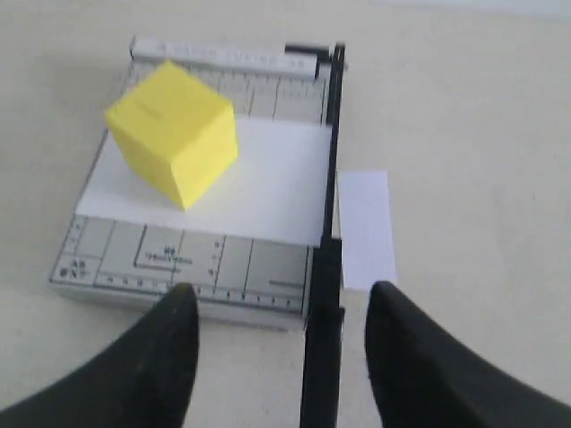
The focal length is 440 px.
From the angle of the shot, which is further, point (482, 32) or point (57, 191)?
point (482, 32)

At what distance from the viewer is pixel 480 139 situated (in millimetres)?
406

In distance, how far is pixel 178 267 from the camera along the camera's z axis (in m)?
0.307

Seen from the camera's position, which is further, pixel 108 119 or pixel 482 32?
pixel 482 32

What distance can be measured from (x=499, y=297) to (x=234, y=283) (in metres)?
0.200

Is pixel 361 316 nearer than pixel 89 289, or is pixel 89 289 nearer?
pixel 89 289

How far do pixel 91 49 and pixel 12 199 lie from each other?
0.577 ft

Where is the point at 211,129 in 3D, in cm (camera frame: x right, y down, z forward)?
(-4.8, -5.5, 28.9)

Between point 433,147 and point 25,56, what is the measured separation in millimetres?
409

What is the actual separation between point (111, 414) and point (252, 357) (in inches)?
10.45

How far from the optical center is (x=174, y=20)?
46.9cm

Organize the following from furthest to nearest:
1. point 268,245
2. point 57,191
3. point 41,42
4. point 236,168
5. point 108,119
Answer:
point 41,42
point 57,191
point 236,168
point 268,245
point 108,119

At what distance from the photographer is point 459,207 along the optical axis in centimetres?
37.5

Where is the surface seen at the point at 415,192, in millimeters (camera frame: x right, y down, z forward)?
(112, -18, 380)

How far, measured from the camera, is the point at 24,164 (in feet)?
1.267

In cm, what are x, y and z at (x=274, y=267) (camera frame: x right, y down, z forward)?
(-0.7, 3.7, 30.8)

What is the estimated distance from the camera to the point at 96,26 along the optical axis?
0.462m

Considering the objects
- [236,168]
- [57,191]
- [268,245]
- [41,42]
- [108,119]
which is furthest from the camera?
[41,42]

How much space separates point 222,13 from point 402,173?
0.262 metres

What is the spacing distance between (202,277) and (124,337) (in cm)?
22.0

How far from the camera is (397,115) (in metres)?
0.417

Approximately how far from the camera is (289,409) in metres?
0.304

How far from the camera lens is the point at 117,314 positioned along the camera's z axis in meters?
0.330
